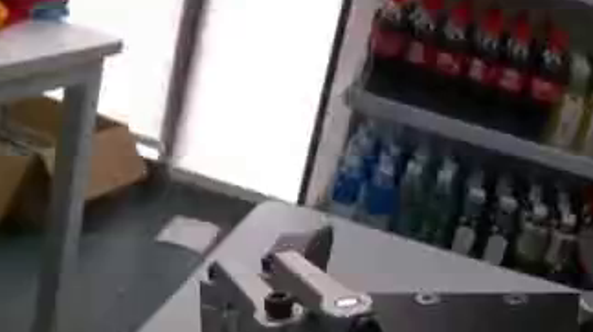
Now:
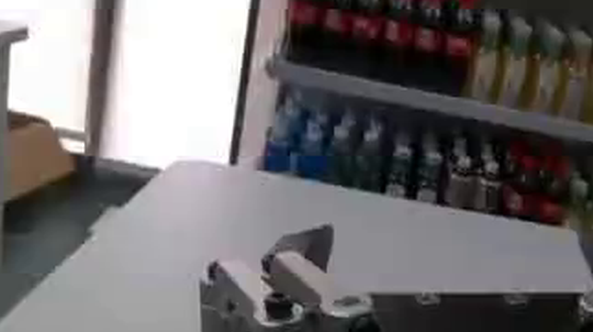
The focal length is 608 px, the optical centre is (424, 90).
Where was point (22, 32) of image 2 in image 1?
[117, 46]
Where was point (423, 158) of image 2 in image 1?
[496, 203]
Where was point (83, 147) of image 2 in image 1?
[157, 154]
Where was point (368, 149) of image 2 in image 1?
[440, 188]
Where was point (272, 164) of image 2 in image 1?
[341, 194]
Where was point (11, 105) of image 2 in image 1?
[98, 112]
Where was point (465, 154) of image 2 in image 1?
[540, 203]
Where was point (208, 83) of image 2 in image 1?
[282, 102]
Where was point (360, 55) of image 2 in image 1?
[440, 91]
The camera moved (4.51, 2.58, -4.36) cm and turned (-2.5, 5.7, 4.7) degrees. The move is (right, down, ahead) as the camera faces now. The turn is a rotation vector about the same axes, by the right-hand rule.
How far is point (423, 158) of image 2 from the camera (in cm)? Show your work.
Match in image 1: (496, 203)
Lens distortion: small
Without the rotation = (496, 203) rotated by (2.5, -5.7, -4.7) degrees = (443, 171)
Parallax in x = 443 - 423 = 20 px
Pixels from centre = 443 - 424 = 19 px
Depth = (focal length · move right - pixels from centre · move ahead) / parallax = (608 · 4.51 - 19 · (-4.36)) / 20 = (2742.08 - (-82.84)) / 20 = 2824.92 / 20 = 141.2 cm
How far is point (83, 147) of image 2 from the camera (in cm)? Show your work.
Match in image 1: (157, 154)
Lens distortion: small
Without the rotation = (157, 154) rotated by (2.5, -5.7, -4.7) degrees = (88, 155)
Parallax in y = 155 - 147 = 8 px, too small to triangulate
Estimated depth ≈ 203.8 cm
